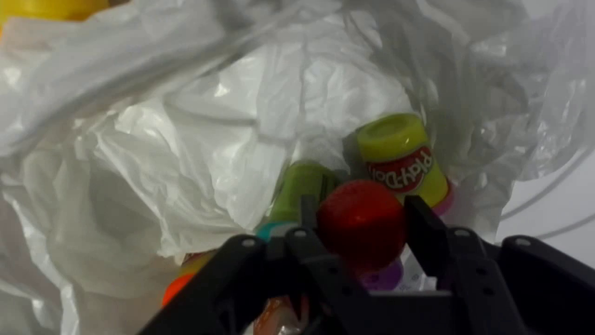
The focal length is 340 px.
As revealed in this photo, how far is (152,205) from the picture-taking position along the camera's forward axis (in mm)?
199

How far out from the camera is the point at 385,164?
191 mm

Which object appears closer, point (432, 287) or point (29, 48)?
point (29, 48)

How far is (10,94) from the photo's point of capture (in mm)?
111

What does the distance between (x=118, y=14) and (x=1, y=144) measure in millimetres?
58

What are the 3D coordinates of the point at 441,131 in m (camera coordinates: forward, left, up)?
(0.197, -0.082, 0.022)

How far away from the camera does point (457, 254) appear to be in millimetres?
108

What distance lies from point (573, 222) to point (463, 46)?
0.756ft

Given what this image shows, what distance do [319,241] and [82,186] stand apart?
6.02 inches

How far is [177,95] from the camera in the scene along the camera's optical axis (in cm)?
19.5

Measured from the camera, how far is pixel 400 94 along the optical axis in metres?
0.204

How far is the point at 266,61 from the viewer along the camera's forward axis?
18.8 cm

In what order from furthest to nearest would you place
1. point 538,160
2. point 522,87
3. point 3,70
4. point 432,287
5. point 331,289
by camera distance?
point 432,287 > point 538,160 > point 522,87 > point 3,70 > point 331,289

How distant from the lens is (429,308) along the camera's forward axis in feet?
0.297

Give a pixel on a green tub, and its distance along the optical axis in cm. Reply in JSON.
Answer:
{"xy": [304, 186], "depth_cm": 19.8}

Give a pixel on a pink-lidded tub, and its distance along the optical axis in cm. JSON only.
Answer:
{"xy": [399, 156], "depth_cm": 18.8}

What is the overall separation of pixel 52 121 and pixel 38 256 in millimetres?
79

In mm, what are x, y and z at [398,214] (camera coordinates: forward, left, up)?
(149, -43, -20)

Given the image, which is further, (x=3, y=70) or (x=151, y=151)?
(x=151, y=151)
